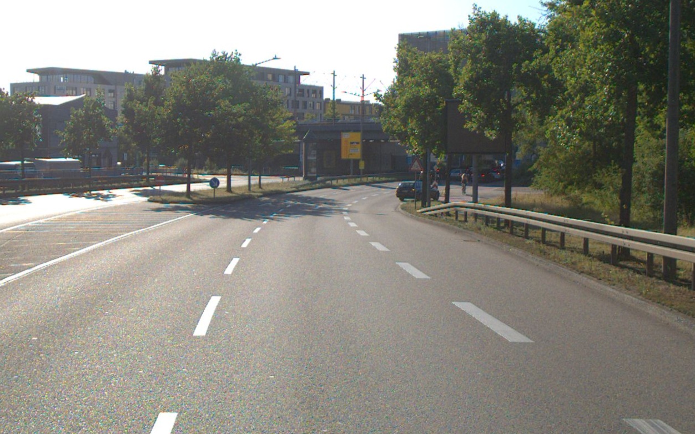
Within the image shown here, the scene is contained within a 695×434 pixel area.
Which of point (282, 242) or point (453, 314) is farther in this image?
point (282, 242)

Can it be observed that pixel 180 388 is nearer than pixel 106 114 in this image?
Yes

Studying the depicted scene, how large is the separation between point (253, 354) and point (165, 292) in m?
4.40

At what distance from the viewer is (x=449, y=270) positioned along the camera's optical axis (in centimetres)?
1663

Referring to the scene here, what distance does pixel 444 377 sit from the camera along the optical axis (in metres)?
7.25

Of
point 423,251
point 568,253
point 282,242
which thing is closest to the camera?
point 568,253

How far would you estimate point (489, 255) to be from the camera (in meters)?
20.4

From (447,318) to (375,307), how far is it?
3.65 feet

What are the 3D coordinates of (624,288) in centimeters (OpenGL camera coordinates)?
(394, -97, -1305)

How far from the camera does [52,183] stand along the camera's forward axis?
5596 cm

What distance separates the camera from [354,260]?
18137mm

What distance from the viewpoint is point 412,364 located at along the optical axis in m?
7.89

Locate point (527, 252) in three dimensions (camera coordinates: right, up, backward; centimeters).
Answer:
(395, -73, -2009)

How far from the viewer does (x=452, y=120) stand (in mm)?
36980

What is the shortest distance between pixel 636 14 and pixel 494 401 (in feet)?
41.7

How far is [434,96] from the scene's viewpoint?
40.6m

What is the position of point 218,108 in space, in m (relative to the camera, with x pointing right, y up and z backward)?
(-7.49, 6.01, -51.53)

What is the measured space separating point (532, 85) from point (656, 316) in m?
16.8

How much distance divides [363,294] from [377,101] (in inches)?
1612

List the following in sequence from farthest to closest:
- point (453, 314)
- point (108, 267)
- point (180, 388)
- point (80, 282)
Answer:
point (108, 267)
point (80, 282)
point (453, 314)
point (180, 388)

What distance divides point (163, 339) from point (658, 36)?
1048cm

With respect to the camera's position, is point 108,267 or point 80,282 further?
point 108,267

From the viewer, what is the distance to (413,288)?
1354cm
